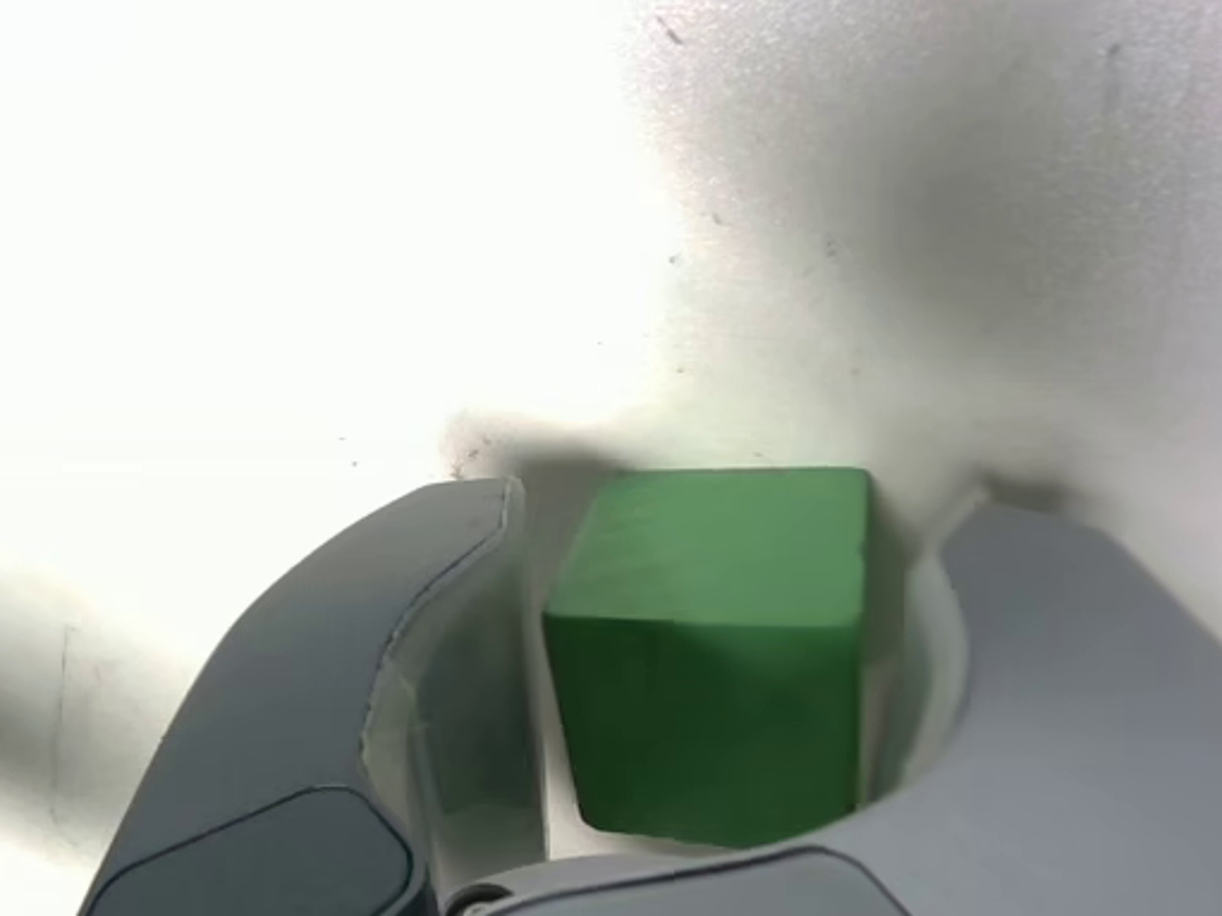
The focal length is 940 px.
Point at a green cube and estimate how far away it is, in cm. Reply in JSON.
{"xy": [718, 654], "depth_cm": 11.5}
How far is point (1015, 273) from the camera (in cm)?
11.7
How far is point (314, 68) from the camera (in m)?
0.130
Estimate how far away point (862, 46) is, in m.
0.109
